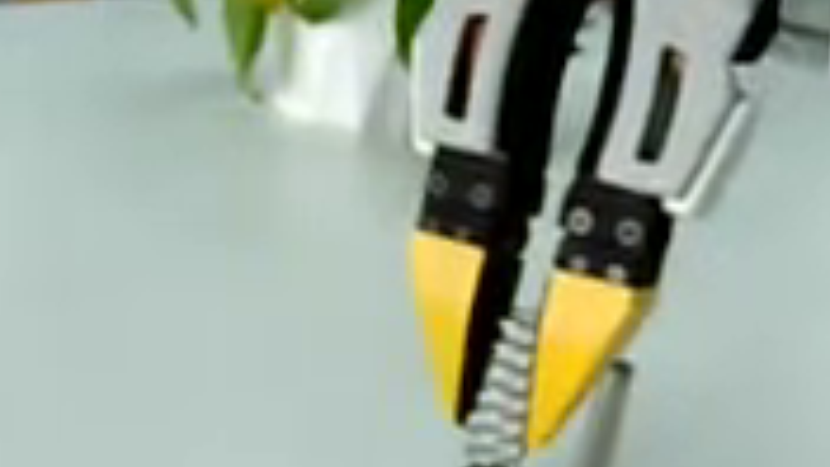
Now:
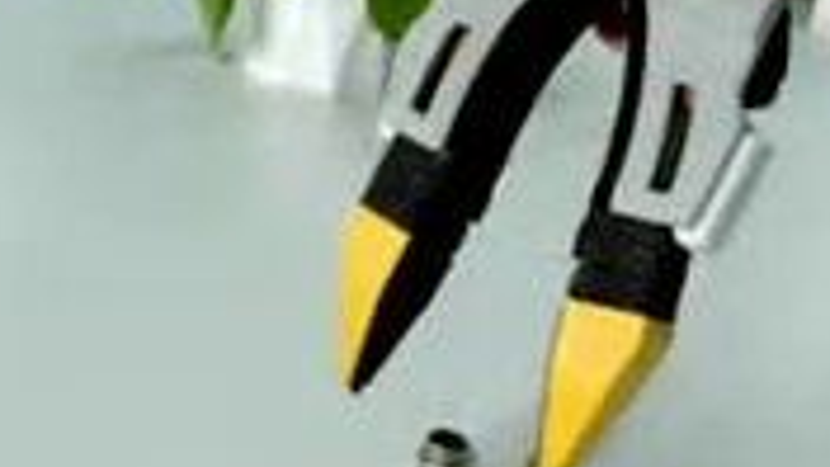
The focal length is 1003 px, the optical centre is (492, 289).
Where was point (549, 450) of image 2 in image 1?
moved
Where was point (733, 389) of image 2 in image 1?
[764, 420]
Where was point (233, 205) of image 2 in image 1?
[263, 239]
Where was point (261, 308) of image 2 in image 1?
[293, 341]
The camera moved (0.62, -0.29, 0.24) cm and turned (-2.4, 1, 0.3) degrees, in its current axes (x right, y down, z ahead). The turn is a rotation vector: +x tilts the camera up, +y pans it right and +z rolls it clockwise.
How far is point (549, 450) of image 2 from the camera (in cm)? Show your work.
Match in image 1: it moved, so can't triangulate
Estimated depth ~ 24.1 cm
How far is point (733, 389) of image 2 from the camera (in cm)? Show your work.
Match in image 1: (764, 420)
Lens distortion: too large to triangulate
Estimated depth ~ 43.6 cm
